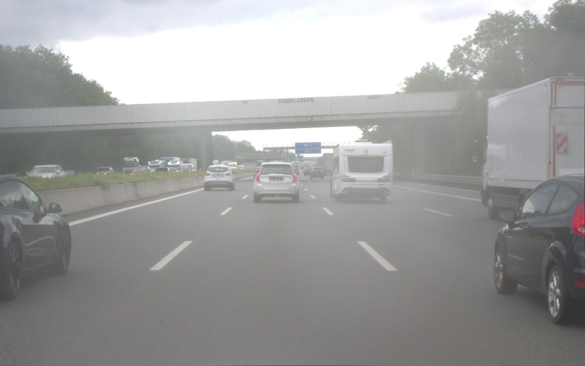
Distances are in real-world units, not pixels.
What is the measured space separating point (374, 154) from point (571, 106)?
804 inches

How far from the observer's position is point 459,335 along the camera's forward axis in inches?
363

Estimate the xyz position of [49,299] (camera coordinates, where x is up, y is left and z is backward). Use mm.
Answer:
(-1352, 2739, -11870)

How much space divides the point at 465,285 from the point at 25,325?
231 inches

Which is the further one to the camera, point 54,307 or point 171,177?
point 171,177

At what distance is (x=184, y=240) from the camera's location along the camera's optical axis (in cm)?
2103

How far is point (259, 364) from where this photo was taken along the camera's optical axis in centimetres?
795

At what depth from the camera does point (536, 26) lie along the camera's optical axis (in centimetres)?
2261

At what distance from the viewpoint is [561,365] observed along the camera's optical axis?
7972 mm

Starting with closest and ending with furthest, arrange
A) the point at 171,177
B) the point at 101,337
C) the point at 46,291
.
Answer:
the point at 101,337, the point at 46,291, the point at 171,177

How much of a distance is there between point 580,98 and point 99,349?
1607 cm

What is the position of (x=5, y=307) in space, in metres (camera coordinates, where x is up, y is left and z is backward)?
(-1.36, 3.06, -11.19)

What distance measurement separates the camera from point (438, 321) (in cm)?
1006

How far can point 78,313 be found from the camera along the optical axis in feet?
35.2

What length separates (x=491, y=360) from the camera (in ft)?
27.0

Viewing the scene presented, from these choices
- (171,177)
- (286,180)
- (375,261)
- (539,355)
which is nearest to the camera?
(539,355)

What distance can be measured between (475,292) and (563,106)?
1121 centimetres

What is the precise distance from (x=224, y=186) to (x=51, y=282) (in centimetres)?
5195

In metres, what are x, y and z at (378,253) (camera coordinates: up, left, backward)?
(-1.28, -1.52, -18.16)

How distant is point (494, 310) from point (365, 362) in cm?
328

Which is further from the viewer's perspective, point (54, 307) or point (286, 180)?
point (286, 180)

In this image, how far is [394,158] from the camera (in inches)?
1685

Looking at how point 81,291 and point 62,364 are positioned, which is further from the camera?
point 81,291
